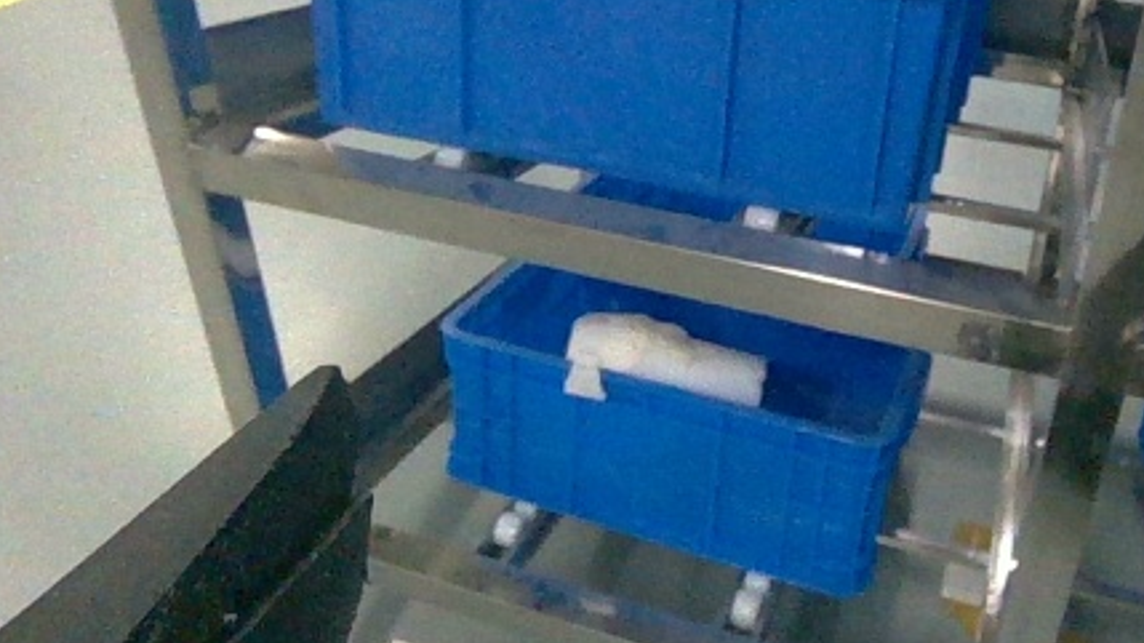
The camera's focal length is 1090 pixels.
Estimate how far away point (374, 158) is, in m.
0.776
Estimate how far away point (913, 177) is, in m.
0.680
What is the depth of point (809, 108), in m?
0.685
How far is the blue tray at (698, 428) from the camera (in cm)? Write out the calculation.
Actual size: about 40.9 cm
Opposite edges: (452, 367), (892, 477)
Apparent size = sqrt((892 - 452)^2 + (477 - 367)^2) = 454 px
Depth = focal length * actual size / apparent size = 1090 * 40.9 / 454 = 98.2 cm
